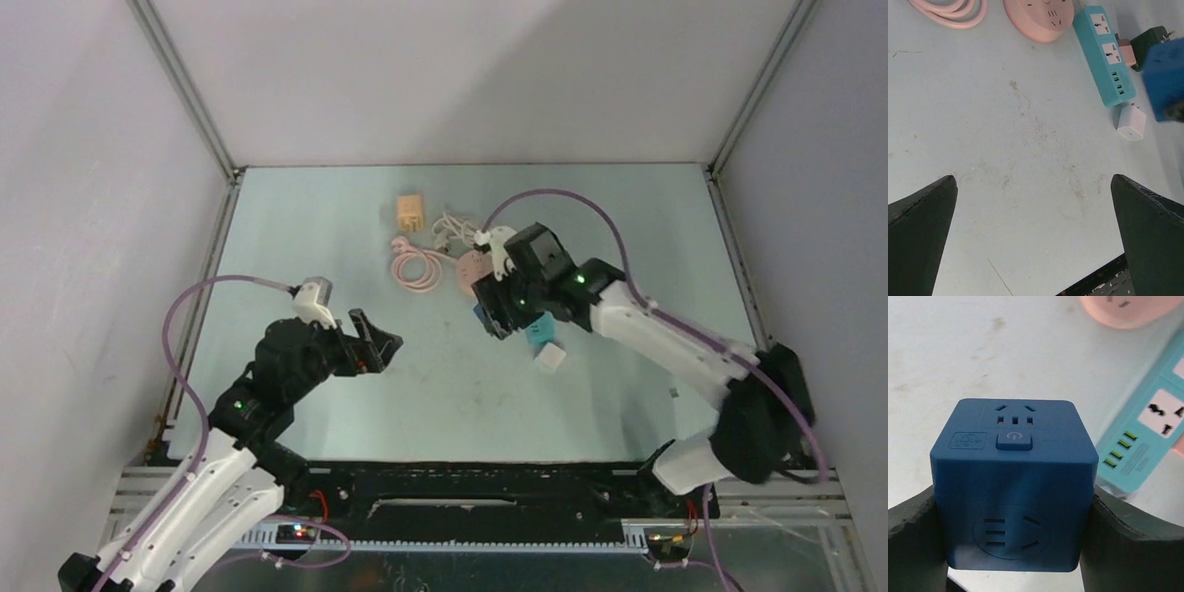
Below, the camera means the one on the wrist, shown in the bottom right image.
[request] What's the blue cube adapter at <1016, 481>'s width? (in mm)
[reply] 56
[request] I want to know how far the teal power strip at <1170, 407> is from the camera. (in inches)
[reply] 9.2
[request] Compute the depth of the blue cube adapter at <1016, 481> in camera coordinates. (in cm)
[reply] 9.0
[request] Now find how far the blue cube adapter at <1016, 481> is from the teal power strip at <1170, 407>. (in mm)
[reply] 204
